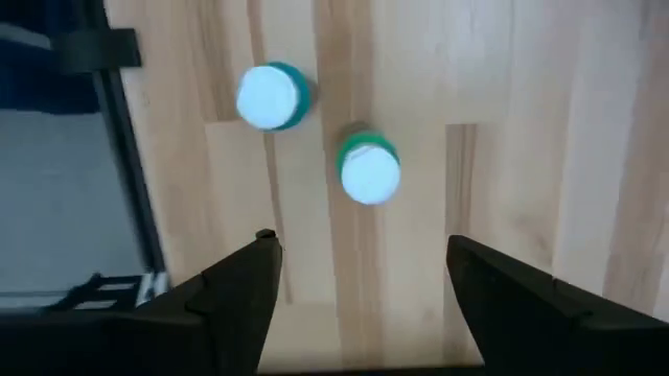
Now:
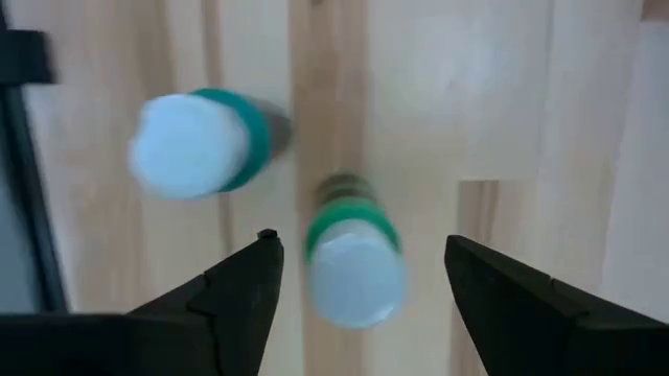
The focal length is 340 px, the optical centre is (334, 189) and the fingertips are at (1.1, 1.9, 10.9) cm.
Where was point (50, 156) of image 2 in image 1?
[142, 123]
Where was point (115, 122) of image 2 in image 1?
[187, 93]
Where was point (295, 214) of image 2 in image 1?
[323, 152]
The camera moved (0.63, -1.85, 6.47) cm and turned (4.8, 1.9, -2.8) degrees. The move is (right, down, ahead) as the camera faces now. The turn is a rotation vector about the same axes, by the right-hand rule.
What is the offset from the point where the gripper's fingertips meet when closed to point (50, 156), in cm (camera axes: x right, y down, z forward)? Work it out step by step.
Same point in image 1: (142, 123)
Lens distortion: small
Corrected for the turn = (142, 123) rotated by (-4.8, -1.9, 2.8) degrees = (132, 142)
Disparity in x = 132 - 50 = 82 px
Pixels from centre = 132 - 334 = -202 px
Depth = (focal length · move right - pixels from centre · move ahead) / disparity = (340 · 0.63 - (-202) · 6.47) / 82 = (214.2 - (-1306.94)) / 82 = 1521.14 / 82 = 18.6 cm
Right of the camera = (x - centre x) · depth / focal length = (50 - 334) · 18.6 / 340 = -15.5 cm
Down from the camera = (y - centre y) · depth / focal length = (156 - 189) · 18.6 / 340 = -1.8 cm
Offset = (right, down, depth) - fingertips = (-15.5, -1.8, 18.6) - (1.1, 1.9, 10.9) = (-16.6, -3.7, 7.7) cm
Between the fingers? no
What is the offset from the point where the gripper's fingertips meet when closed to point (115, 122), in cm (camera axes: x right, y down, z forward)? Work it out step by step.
Same point in image 1: (187, 93)
Lens distortion: small
Corrected for the turn = (187, 93) rotated by (-4.8, -1.9, 2.8) degrees = (181, 115)
Disparity in x = 181 - 115 = 66 px
Pixels from centre = 181 - 334 = -153 px
Depth = (focal length · move right - pixels from centre · move ahead) / disparity = (340 · 0.63 - (-153) · 6.47) / 66 = (214.2 - (-989.91)) / 66 = 1204.11 / 66 = 18.2 cm
Right of the camera = (x - centre x) · depth / focal length = (115 - 334) · 18.2 / 340 = -11.7 cm
Down from the camera = (y - centre y) · depth / focal length = (122 - 189) · 18.2 / 340 = -3.6 cm
Offset = (right, down, depth) - fingertips = (-11.7, -3.6, 18.2) - (1.1, 1.9, 10.9) = (-12.8, -5.5, 7.3) cm
Between the fingers? no
